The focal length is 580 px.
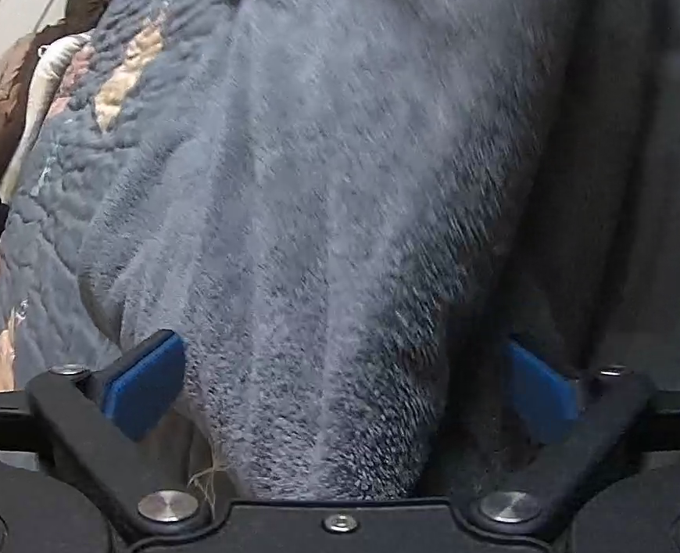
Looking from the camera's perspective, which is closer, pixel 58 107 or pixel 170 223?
pixel 170 223

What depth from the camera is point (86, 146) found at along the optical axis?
0.846 m

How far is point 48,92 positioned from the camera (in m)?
1.328

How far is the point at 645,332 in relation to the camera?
155mm

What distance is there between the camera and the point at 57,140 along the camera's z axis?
102.2cm

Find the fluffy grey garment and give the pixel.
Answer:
[366, 120]

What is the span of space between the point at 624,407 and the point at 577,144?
0.348 feet

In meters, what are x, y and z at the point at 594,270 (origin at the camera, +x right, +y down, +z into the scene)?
(0.076, 0.000, 0.165)

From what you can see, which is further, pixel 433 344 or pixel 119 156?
pixel 119 156

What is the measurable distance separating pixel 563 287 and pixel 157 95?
0.599m

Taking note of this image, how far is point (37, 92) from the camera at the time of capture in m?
1.325

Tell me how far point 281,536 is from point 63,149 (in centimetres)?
105.6

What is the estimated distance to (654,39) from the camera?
183 millimetres

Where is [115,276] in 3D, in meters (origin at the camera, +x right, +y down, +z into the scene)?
(-0.126, 0.002, 0.313)

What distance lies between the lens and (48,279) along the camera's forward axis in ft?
2.361

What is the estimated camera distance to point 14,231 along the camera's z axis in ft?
3.488

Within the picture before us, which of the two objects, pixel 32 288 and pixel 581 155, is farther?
pixel 32 288

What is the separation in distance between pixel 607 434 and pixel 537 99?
108 millimetres
